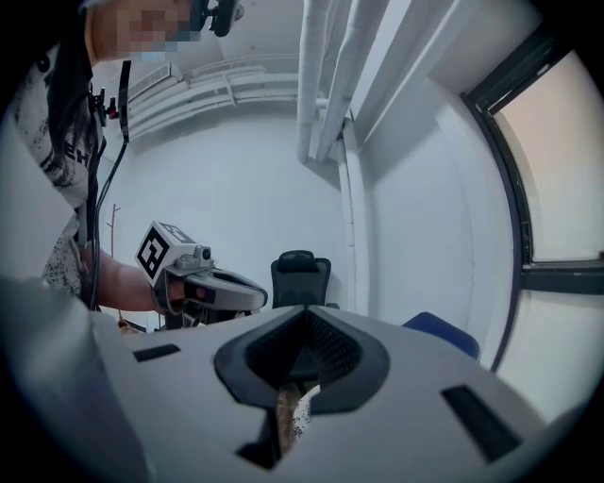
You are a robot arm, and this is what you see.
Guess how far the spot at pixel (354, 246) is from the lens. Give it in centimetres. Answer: Roughly 80.4 centimetres.
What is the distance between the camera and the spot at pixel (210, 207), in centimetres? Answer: Roughly 114.7 centimetres.
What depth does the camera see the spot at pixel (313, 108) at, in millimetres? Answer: Roughly 660 millimetres.
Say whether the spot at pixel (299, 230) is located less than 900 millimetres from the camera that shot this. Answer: No.
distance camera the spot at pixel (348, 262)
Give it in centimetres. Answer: Roughly 90.2 centimetres.
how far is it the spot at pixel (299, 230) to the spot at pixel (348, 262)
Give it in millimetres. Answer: Roughly 499 millimetres.
